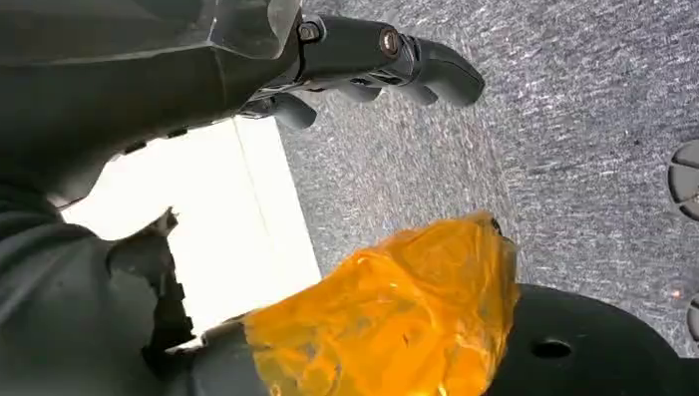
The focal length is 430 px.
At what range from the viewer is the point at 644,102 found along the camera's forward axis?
1.305 ft

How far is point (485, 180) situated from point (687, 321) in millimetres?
269

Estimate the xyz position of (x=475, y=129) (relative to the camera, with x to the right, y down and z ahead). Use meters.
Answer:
(0.163, -0.089, 0.553)

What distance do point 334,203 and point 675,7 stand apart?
601mm

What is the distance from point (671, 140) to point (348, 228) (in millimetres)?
546

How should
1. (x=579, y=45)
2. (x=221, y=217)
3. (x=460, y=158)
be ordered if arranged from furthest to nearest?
1. (x=221, y=217)
2. (x=460, y=158)
3. (x=579, y=45)

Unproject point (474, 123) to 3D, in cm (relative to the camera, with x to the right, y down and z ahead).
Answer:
(16.2, -9.7, 55.2)

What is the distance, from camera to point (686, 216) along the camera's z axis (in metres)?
0.399

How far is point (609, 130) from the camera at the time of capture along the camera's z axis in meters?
0.429

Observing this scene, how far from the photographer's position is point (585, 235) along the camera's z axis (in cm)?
48.1

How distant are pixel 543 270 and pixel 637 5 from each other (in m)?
0.308

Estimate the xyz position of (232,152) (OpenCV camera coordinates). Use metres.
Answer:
(-0.229, -0.090, 0.864)

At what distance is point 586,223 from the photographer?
0.476 meters

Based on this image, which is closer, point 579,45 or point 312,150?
point 579,45

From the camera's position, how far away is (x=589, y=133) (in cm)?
44.5

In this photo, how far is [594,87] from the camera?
428mm

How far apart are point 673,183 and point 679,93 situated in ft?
0.277

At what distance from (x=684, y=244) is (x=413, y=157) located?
0.357 metres

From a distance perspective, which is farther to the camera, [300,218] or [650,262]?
[300,218]

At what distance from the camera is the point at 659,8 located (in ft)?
1.209

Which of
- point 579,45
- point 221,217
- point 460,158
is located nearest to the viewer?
point 579,45

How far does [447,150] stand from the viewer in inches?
23.57

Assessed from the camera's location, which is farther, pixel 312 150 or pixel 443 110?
pixel 312 150
